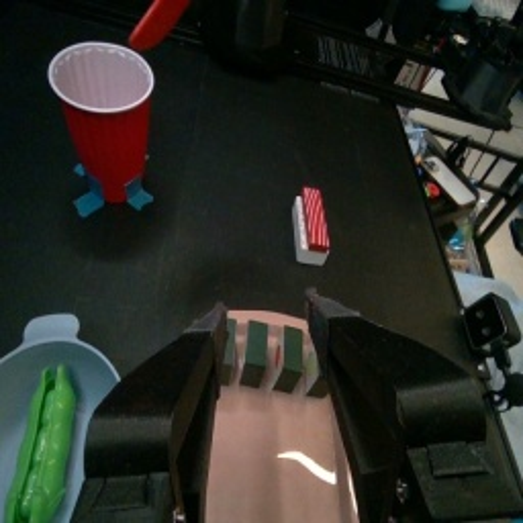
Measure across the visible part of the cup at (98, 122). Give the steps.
Actual span ≈ 8.5 cm
Endpoints: (69, 134), (149, 103)
Apparent span = √((149 - 69)² + (134 - 103)²) = 86 px
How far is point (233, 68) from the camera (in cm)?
60.8
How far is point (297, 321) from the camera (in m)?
0.365
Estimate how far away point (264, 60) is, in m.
0.608
